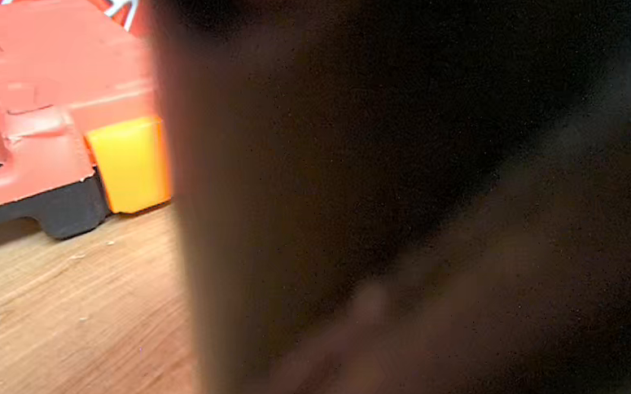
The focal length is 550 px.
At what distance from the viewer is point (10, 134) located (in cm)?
25.8

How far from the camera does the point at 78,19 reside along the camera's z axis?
37.6cm

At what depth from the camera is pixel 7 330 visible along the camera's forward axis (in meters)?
0.240

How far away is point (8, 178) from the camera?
26.2 cm

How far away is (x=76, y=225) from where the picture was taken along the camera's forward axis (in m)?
0.286

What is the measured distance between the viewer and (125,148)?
281 millimetres

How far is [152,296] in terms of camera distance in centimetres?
25.1

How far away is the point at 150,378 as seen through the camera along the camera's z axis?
213 millimetres
